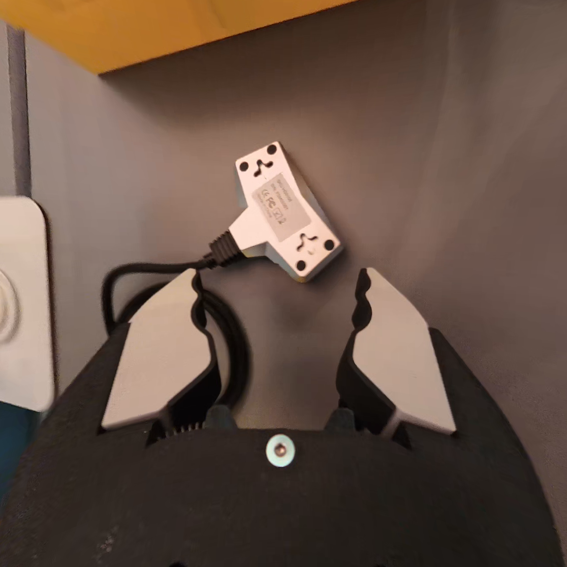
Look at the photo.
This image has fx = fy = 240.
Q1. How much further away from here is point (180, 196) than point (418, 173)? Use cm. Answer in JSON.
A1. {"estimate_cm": 4.5}

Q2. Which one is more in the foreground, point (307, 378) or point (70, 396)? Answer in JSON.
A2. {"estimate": "point (70, 396)"}

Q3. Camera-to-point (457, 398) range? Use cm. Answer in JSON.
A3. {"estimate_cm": 6.4}

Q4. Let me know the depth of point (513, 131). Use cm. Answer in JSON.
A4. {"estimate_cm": 14.1}

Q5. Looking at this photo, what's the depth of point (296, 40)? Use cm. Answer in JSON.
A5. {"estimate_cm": 16.8}

